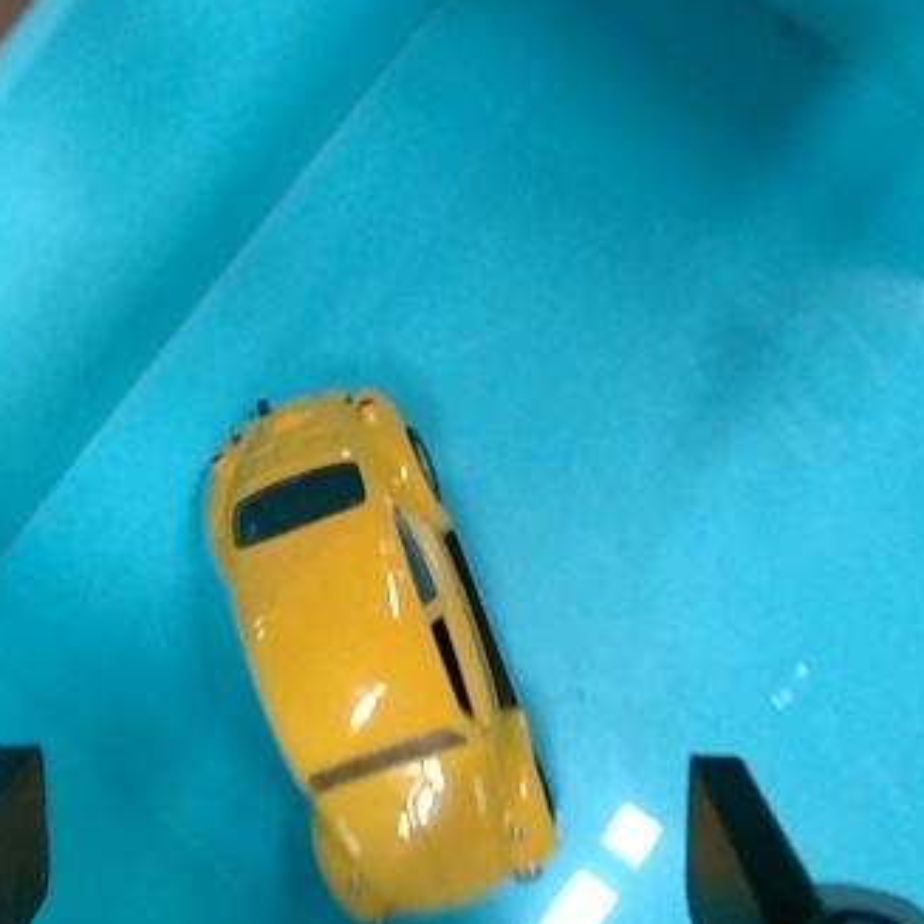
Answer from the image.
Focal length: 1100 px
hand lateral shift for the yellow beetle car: right 0.2 cm
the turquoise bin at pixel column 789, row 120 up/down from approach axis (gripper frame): up 10.6 cm
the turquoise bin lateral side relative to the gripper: right
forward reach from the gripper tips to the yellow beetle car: 3.6 cm
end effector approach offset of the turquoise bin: 8.0 cm
